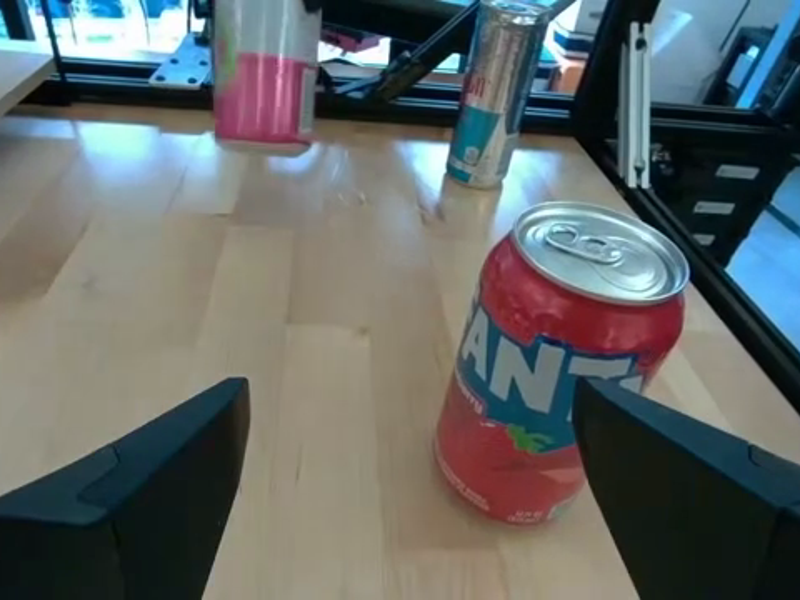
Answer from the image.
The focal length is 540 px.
**Question for the scene: gripper goes 65mm ahead in its facing direction — is the red can at (559,375) still beyond it?
a. No
b. Yes**
a

**The red can at (559,375) — left of the gripper or not?
a. No
b. Yes**
a

